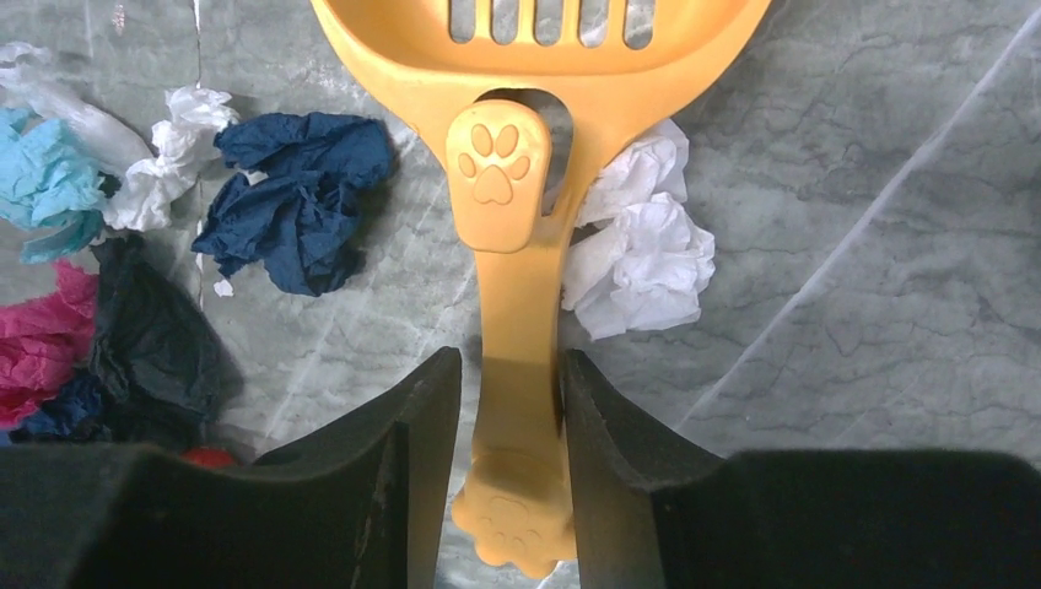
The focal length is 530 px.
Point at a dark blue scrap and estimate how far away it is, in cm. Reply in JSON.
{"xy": [284, 221], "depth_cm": 13.9}
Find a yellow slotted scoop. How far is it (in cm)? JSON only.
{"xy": [623, 86], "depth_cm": 10.8}
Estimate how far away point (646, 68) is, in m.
0.11
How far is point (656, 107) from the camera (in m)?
0.11
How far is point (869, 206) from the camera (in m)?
0.13
